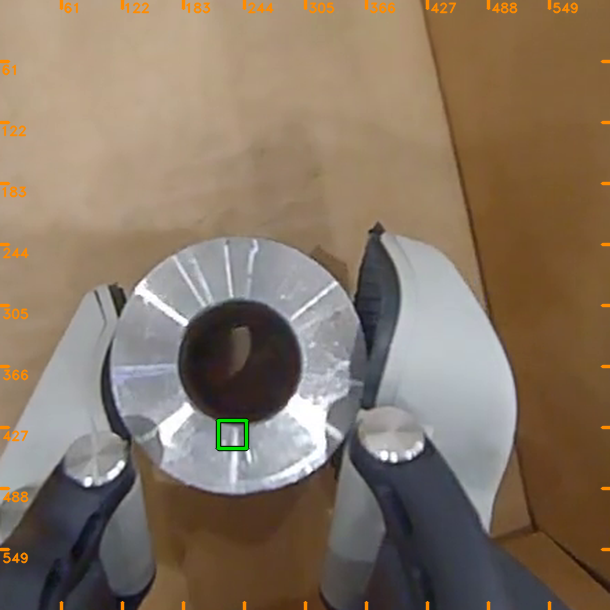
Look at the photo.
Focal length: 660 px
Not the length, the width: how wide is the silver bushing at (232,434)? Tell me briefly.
I'd estimate 0.038 metres.

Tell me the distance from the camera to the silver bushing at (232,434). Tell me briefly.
It's 0.100 metres away.

